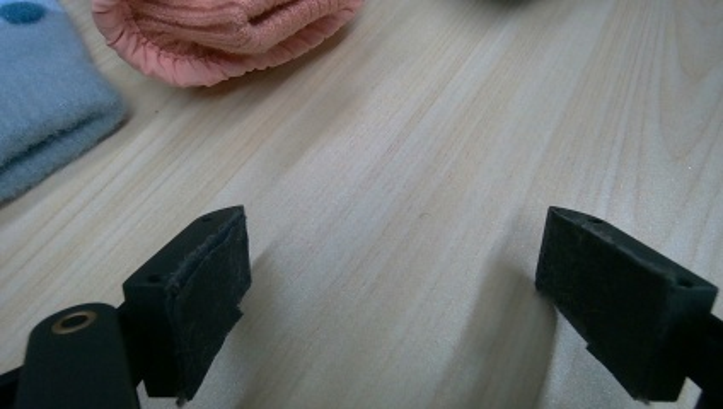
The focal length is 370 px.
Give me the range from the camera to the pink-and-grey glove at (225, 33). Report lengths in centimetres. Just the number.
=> 10.0
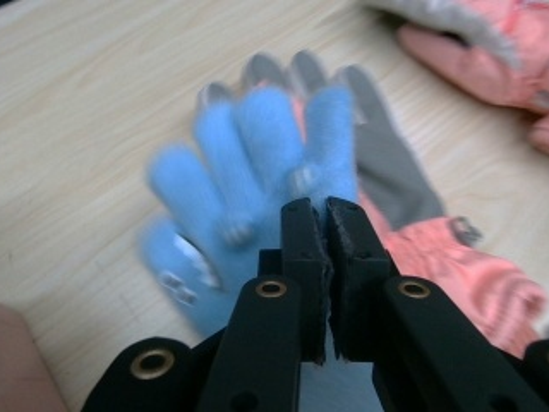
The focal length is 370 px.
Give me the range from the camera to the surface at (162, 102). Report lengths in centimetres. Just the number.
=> 26.3
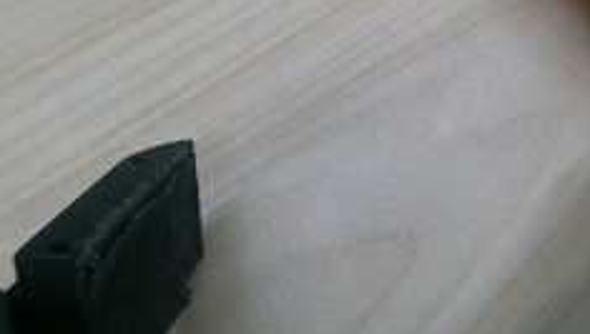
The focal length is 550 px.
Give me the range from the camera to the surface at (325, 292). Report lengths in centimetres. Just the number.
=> 10.1
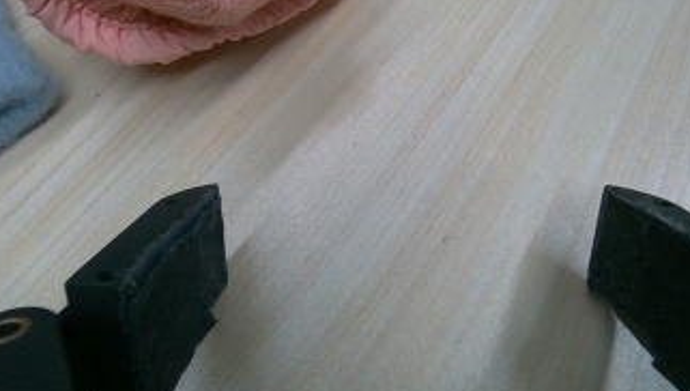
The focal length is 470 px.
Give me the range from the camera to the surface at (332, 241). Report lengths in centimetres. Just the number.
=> 10.9
